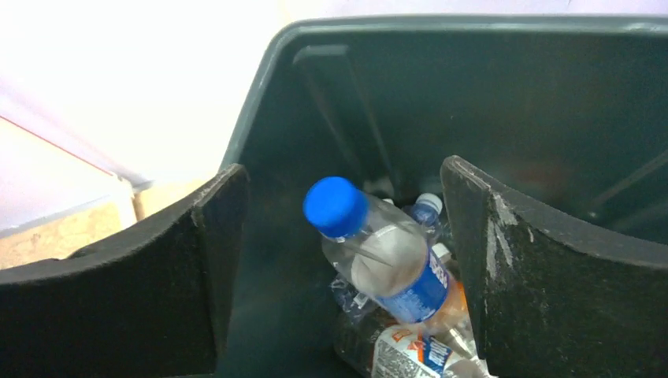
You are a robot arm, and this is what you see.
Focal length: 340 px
distance camera to the surface at 493,217 (inches)	4
depth of the surface at 155,355 (inches)	3
d(the surface at 493,217, the surface at 265,274) (inches)	8
